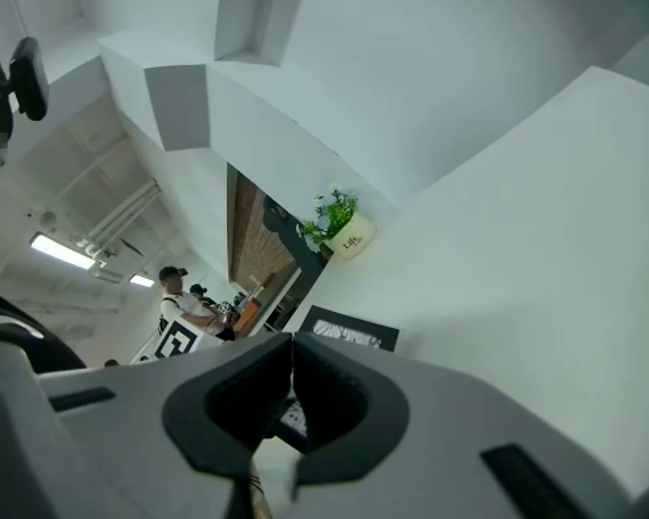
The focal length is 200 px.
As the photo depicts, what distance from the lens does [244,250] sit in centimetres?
243.3

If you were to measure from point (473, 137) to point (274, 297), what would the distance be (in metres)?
1.406

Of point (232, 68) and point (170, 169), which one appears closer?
point (232, 68)

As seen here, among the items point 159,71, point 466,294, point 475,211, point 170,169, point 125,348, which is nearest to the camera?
point 466,294

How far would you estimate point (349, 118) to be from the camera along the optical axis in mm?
528

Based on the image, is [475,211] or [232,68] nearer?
[475,211]

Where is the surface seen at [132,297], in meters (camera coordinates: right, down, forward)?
(-5.225, 1.220, 4.069)

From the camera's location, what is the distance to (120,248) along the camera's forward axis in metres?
2.414

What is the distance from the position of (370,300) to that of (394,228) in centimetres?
19.5

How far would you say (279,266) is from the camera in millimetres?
2156

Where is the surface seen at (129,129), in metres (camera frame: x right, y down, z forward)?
(-2.012, -1.330, 1.244)

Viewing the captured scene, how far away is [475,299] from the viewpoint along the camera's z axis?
0.177 m

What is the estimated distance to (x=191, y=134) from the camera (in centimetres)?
61.7

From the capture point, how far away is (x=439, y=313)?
205 millimetres

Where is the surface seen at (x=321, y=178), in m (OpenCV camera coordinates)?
(-0.005, -0.241, 0.568)

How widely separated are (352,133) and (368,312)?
493 mm

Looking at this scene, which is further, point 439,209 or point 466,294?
point 439,209

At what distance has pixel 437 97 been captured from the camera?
14.91 inches

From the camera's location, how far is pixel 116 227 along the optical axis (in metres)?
1.881

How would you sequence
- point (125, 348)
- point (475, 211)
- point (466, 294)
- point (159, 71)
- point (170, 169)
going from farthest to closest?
point (125, 348) > point (170, 169) > point (159, 71) > point (475, 211) > point (466, 294)

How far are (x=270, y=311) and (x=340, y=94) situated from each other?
1.304 meters

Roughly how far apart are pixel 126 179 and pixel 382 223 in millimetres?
3252

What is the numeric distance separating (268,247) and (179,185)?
1.108m
